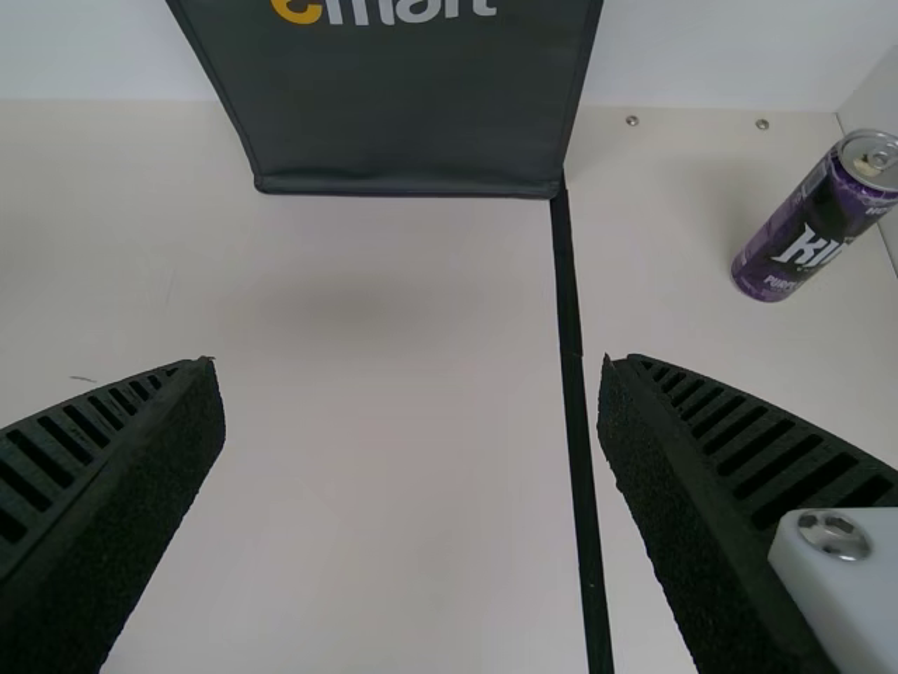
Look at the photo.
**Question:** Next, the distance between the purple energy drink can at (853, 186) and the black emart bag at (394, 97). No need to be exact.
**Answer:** 33 cm

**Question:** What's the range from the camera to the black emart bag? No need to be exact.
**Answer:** 44 cm

